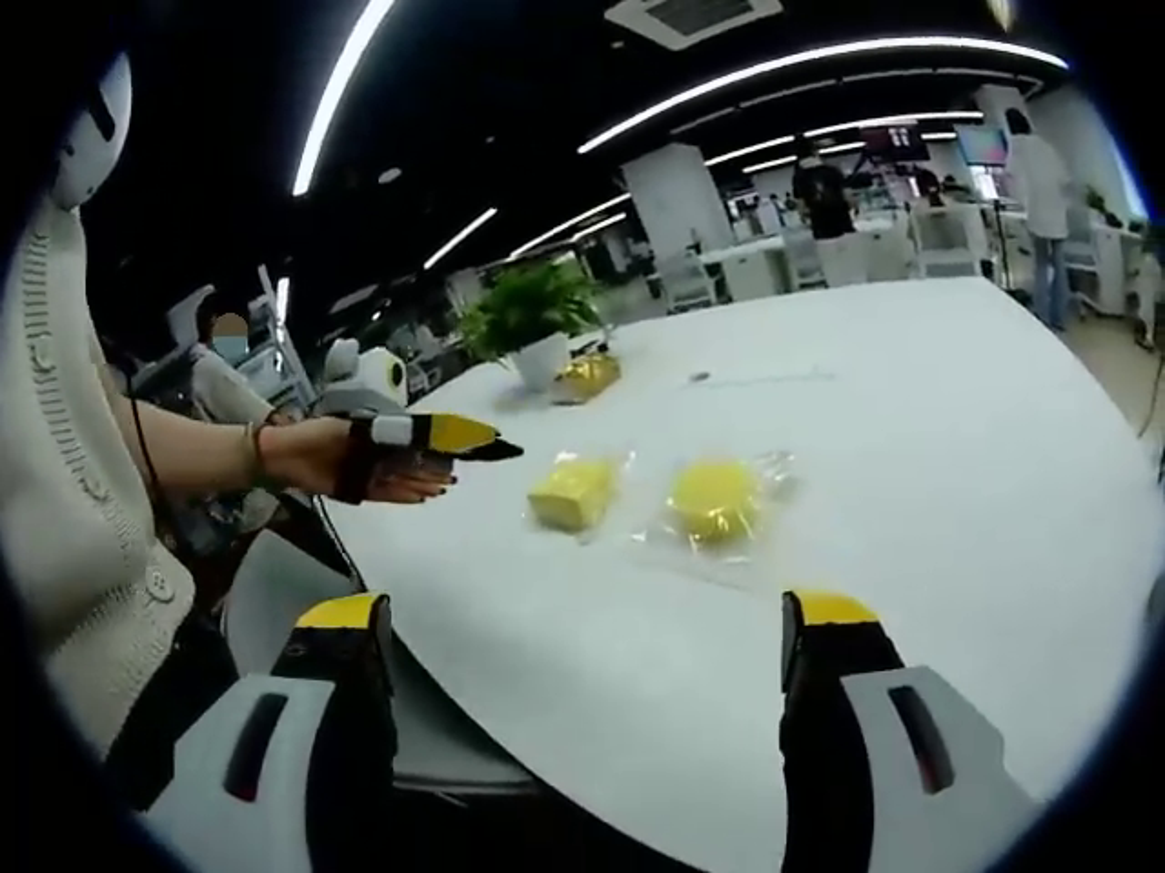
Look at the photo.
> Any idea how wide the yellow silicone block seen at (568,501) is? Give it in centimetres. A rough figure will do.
10 centimetres.
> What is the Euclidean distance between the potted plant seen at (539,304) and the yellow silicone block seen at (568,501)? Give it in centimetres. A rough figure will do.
62 centimetres.
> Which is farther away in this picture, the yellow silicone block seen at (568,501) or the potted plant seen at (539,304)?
The potted plant.
